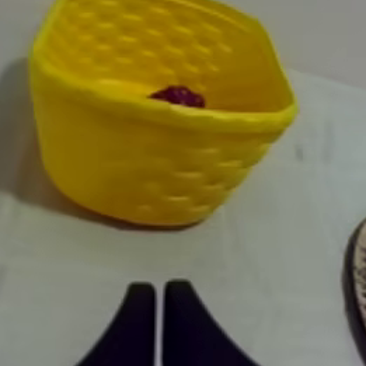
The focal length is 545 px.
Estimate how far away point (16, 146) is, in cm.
44.9
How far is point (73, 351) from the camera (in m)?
0.31
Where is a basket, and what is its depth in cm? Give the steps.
Pixel: (151, 147)
Endpoints: (30, 69), (274, 142)
Apparent size = √((274 - 30)² + (142 - 69)²) = 255 px
Actual size ≈ 17.0 cm
Distance from the camera = focal length × actual size / apparent size = 545 × 17.0 / 255 = 36.3 cm
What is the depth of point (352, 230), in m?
0.46
